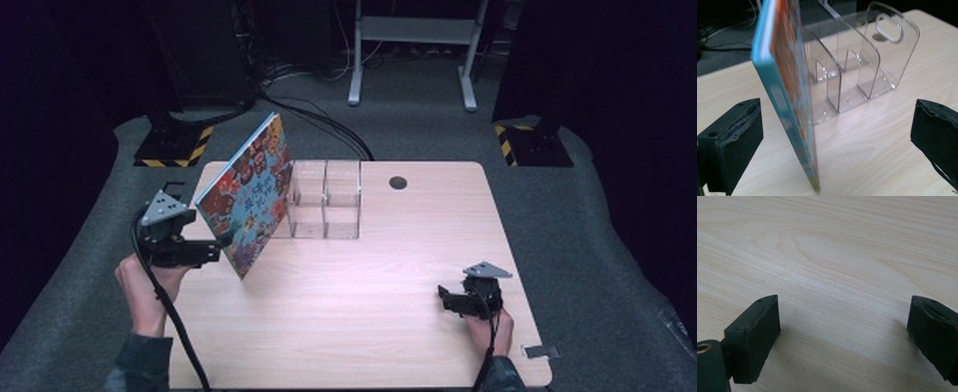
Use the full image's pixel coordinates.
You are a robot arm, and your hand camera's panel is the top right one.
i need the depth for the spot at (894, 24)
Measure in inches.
14.1 inches
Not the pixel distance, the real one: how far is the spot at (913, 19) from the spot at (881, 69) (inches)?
12.9 inches
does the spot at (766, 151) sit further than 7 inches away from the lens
Yes
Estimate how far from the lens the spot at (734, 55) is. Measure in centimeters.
153.0 centimeters
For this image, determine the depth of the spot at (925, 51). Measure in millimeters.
512 millimeters
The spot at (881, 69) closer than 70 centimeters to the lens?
Yes
